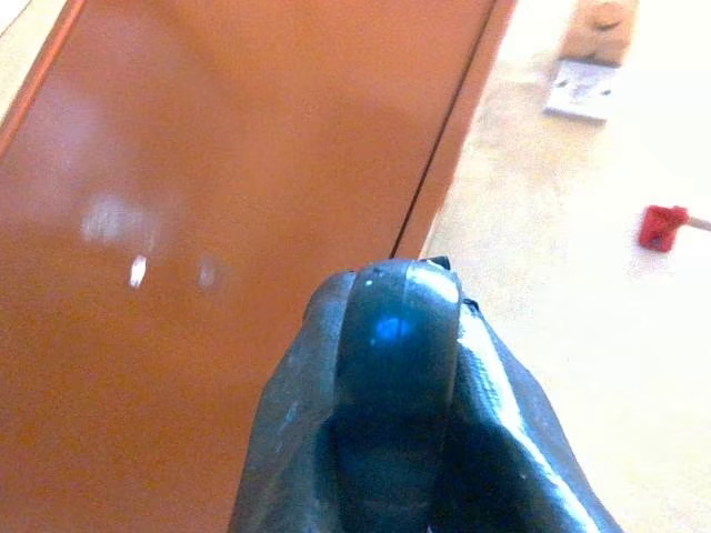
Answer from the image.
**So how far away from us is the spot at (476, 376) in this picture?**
approx. 63 millimeters

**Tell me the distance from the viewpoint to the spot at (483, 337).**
approx. 70 millimeters

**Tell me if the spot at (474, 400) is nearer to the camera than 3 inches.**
yes

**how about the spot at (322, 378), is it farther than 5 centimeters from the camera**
yes

